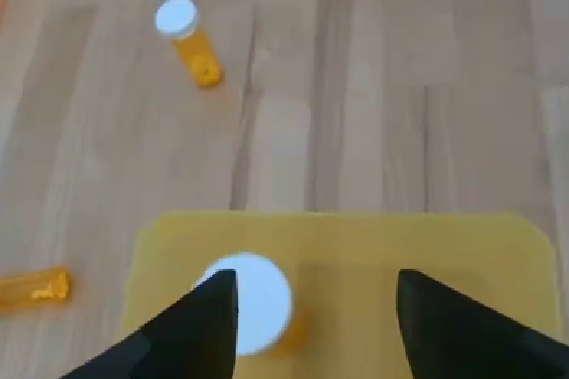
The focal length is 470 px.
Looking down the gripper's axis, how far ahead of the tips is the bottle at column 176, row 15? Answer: 8.1 inches
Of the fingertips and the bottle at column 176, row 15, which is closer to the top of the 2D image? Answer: the bottle at column 176, row 15
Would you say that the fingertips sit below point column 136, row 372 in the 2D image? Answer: no
